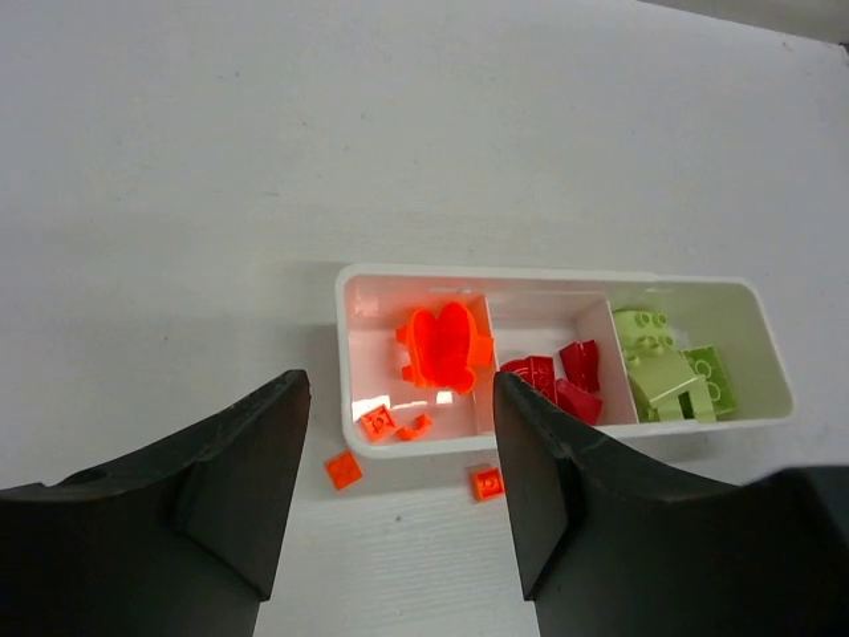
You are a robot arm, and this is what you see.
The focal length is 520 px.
Input: If you scanned the image starting at its right edge, which would you reach last, the small orange brick at (487, 483) or the orange lego at (342, 467)?
A. the orange lego
B. the small orange brick
Output: A.
Input: Would a leftward sideways sweep of the gripper, in the camera's view, be the direction that could clip the orange lego at (342, 467)?
A. no
B. yes
Output: B.
